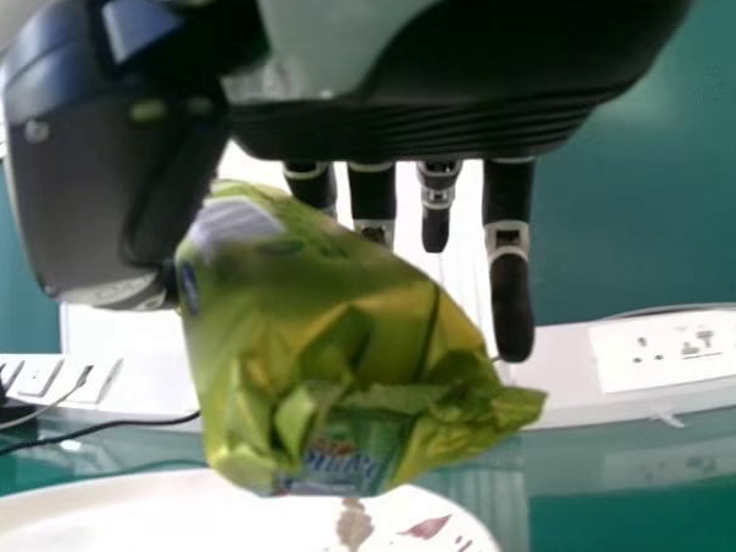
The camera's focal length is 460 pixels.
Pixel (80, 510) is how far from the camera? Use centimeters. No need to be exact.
Estimated at 25 centimeters.
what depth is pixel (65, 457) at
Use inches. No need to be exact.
Close to 17 inches.
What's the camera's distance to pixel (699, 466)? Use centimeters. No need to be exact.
Maybe 26 centimeters.
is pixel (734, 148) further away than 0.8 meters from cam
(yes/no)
no
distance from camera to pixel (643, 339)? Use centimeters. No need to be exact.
42 centimeters, roughly.
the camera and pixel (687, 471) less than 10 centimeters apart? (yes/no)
no
